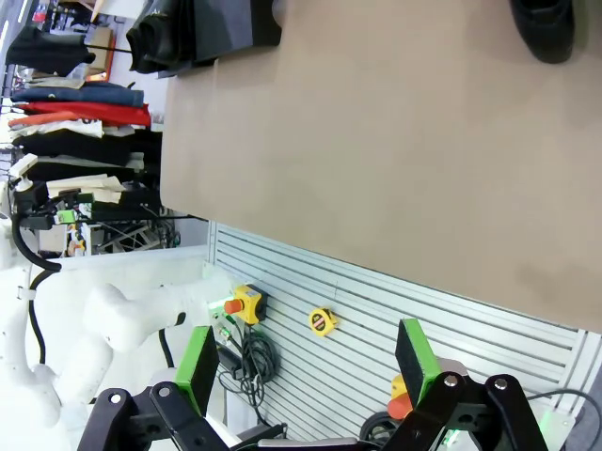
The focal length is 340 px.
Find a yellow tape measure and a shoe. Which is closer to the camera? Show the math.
Yellow tape measure: at (323, 321), depth ≈ 71.6 cm
Shoe: at (544, 21), depth ≈ 21.5 cm
Comparison: 21.5 < 71.6
Closer: shoe
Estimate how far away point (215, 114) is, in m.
0.739
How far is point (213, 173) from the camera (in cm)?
75.8
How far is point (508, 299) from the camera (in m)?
0.346
